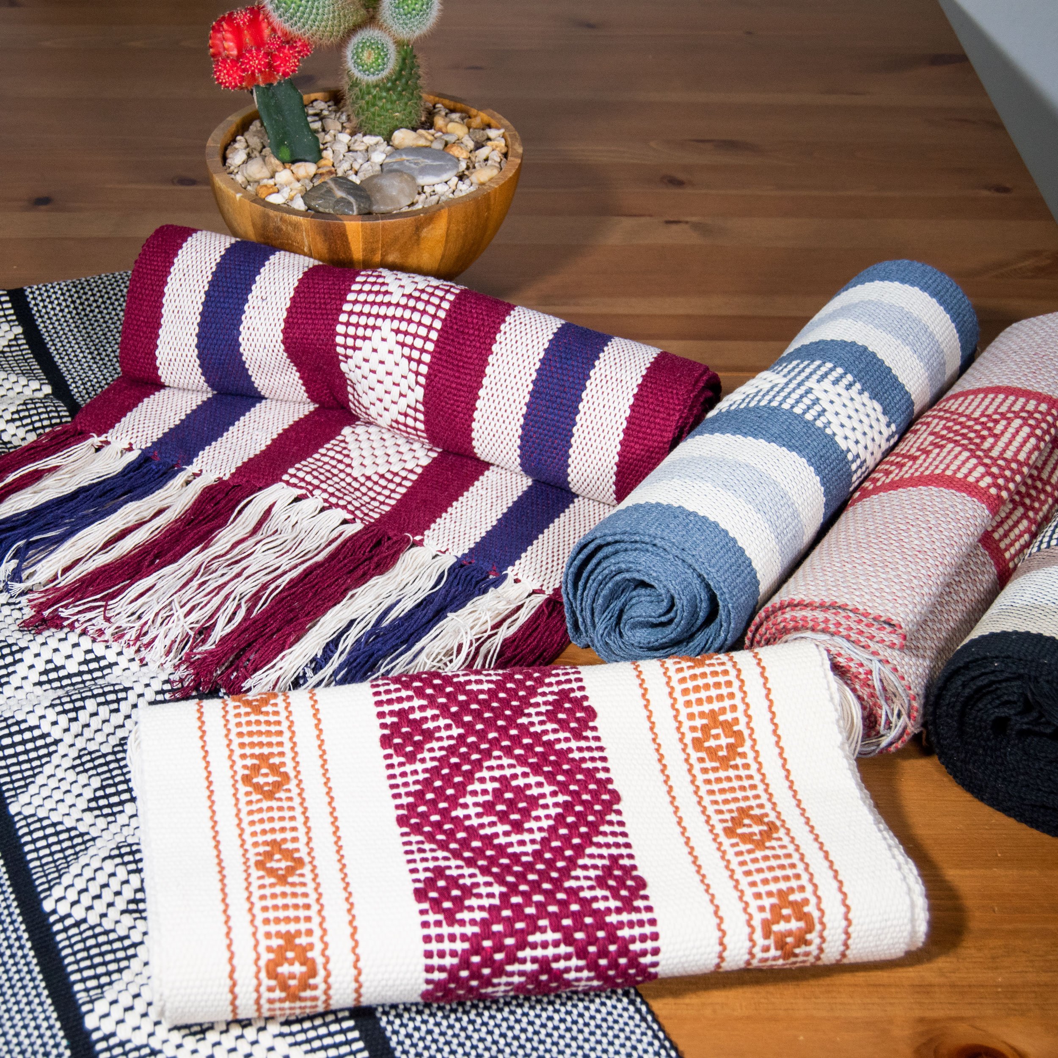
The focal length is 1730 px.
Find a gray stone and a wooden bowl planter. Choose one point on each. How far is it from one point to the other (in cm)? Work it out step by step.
Gray stone: pixel (423, 164), depth ≈ 105.9 cm
Wooden bowl planter: pixel (373, 233), depth ≈ 102.4 cm
Difference across the image ≈ 5.6 cm
Depth difference = 105.9 - 102.4 = 3.5 cm
Straight-line distance = sqrt(difference across the image^2 + depth difference^2) = sqrt(5.6^2 + 3.5^2) = 6.6 cm
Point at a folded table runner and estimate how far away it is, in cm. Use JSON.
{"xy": [511, 834], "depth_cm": 77.7}
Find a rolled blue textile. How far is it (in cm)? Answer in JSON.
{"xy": [768, 470], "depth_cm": 87.3}
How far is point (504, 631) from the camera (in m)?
0.927
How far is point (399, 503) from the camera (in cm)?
99.3
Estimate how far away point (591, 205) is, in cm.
124.0
